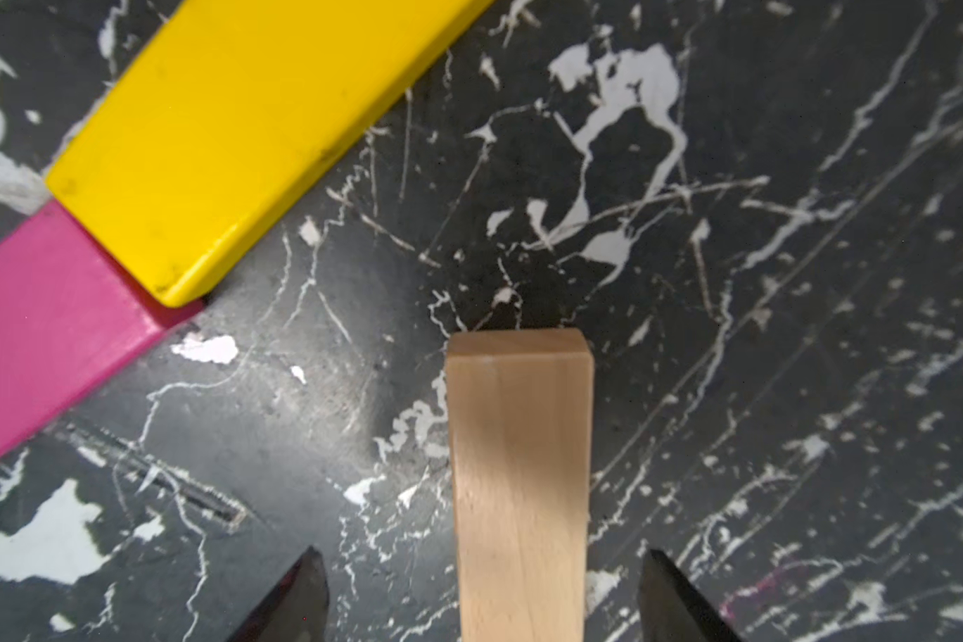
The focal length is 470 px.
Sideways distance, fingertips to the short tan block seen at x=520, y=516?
7 mm right

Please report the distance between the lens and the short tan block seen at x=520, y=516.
103 mm

